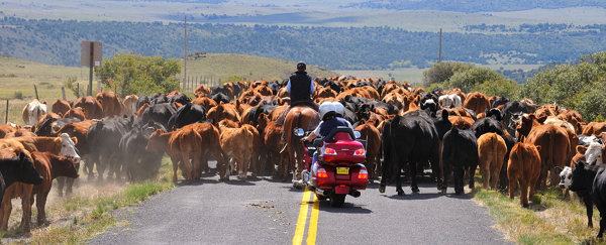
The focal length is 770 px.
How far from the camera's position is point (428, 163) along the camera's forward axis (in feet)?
63.7

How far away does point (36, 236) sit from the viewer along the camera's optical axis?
1073 cm

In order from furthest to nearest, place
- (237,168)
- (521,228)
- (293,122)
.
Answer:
(237,168)
(293,122)
(521,228)

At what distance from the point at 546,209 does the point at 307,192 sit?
13.7 ft

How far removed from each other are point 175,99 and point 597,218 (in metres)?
20.4

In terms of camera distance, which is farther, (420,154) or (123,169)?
(123,169)

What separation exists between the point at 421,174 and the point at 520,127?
9.02 ft

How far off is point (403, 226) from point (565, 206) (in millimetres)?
4095

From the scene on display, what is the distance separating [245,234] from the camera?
998 centimetres

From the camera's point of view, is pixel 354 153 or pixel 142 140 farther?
pixel 142 140

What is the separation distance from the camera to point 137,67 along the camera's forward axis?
196 feet

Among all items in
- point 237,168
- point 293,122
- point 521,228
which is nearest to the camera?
point 521,228

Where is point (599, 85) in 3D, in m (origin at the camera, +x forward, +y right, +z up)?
(30.45, 11.66, 1.47)

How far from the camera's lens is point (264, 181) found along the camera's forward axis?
639 inches

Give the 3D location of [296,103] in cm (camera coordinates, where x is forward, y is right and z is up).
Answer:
(1595, -14, 40)

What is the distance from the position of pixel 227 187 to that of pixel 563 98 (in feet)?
78.9

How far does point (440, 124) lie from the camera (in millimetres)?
17891

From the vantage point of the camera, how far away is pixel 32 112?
2555cm

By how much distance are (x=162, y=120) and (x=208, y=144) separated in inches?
281

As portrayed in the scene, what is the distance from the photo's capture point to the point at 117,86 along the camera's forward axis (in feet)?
185

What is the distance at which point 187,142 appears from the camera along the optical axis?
16.3 metres

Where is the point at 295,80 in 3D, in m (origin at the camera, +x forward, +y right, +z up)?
(15.96, -0.16, 0.87)

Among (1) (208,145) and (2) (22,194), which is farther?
(1) (208,145)
